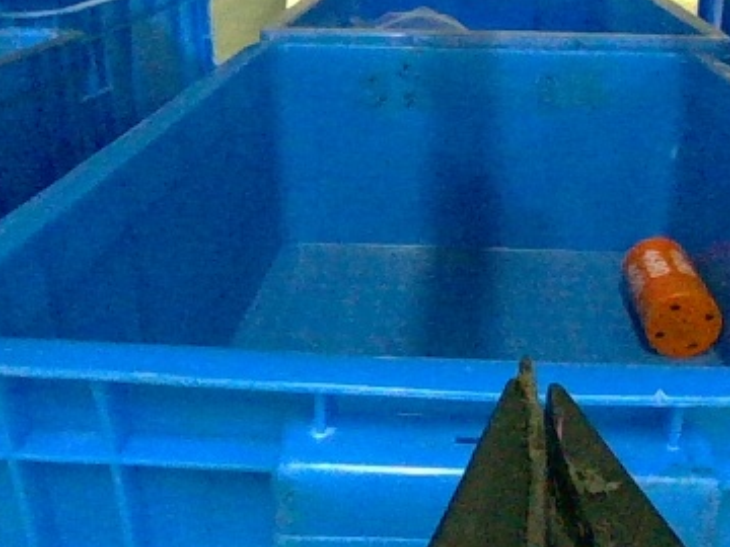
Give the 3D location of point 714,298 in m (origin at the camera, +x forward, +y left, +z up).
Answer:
(0.480, -0.212, -0.016)

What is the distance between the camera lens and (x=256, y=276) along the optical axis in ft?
1.858

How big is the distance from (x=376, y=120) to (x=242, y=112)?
0.114 metres

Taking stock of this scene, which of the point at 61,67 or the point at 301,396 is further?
the point at 61,67

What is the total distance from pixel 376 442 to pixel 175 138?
244 mm

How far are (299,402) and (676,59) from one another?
455 millimetres

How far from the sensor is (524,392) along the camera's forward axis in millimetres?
92

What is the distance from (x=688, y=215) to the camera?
54.1cm

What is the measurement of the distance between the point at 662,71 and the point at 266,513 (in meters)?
0.453

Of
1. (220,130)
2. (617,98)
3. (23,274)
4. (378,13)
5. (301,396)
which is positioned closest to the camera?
(301,396)

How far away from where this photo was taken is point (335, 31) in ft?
1.933

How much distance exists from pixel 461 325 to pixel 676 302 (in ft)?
0.460

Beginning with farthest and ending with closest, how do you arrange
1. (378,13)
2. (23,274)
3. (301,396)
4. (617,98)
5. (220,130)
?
1. (378,13)
2. (617,98)
3. (220,130)
4. (23,274)
5. (301,396)

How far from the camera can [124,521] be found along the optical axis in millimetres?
221

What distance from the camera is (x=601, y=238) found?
23.82 inches

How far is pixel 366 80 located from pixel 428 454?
1.389 ft

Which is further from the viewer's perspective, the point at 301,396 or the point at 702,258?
the point at 702,258

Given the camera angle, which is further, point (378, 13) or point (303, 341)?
point (378, 13)

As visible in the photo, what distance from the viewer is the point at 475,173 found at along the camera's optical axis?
0.598 meters

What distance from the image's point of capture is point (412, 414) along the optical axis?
0.648 feet

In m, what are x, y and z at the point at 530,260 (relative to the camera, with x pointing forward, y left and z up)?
(0.604, -0.124, 0.010)

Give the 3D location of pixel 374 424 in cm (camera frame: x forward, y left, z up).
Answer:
(20.1, -0.3, -3.6)

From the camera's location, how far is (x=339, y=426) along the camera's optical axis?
203 millimetres
